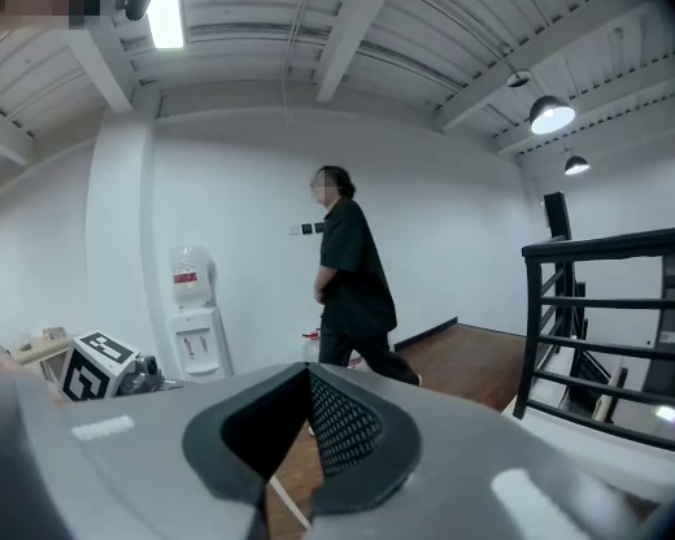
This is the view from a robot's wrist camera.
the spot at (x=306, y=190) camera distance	5.5 ft
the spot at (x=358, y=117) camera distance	6.0 ft
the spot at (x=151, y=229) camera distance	3.7 ft
